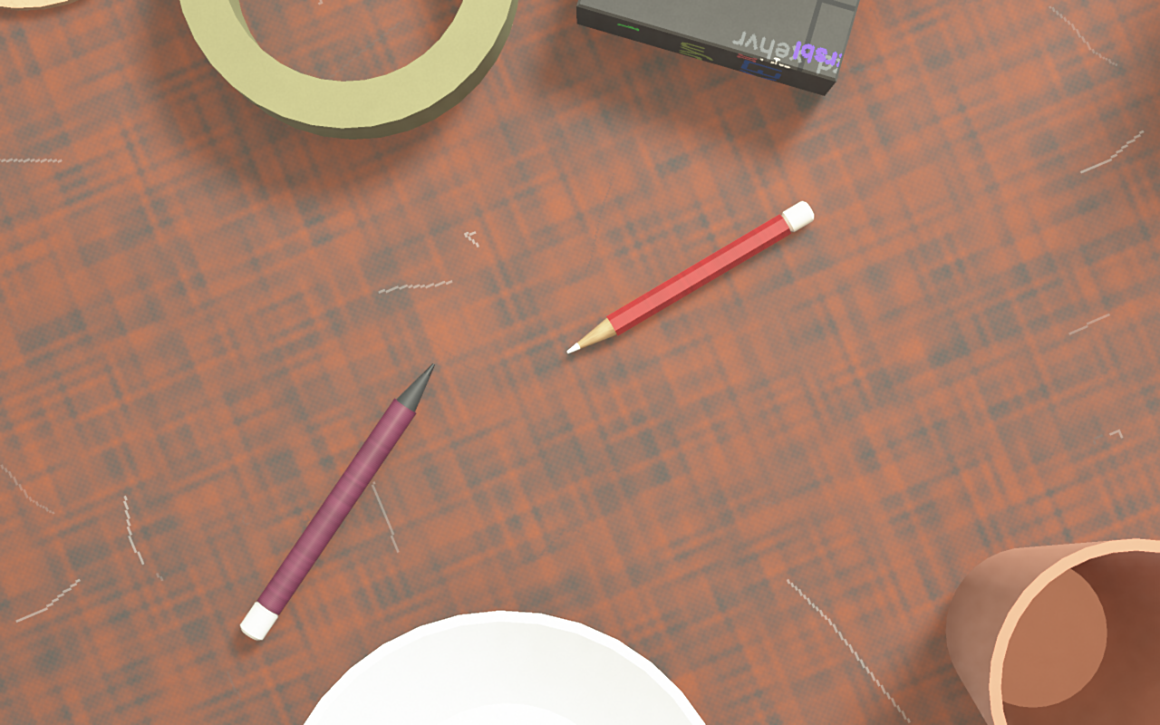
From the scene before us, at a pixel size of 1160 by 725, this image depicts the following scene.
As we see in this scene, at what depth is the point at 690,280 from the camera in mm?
555

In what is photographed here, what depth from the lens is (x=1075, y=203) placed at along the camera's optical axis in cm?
56.2

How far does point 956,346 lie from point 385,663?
203mm

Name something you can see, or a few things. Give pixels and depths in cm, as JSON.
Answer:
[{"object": "pencil", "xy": [699, 275], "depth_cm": 55.5}]

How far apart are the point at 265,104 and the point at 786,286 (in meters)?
0.171

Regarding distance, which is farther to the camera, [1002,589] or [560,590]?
[560,590]

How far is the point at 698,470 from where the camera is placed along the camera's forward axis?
22.07 inches

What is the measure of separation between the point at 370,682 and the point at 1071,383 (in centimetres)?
23.7

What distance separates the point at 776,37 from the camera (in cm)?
53.6

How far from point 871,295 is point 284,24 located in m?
0.204

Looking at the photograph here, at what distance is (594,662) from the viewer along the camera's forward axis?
21.27 inches

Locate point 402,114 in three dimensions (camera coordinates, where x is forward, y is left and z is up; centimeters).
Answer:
(53.9, 5.4, 7.5)

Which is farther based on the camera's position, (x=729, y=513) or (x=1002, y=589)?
(x=729, y=513)

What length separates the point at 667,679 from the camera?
535 mm

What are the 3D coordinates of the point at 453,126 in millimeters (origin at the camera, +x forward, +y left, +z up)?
(563, 40, 75)

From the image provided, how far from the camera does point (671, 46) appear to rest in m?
0.555

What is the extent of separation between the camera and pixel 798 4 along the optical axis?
536mm

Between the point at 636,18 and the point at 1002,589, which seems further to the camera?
the point at 636,18
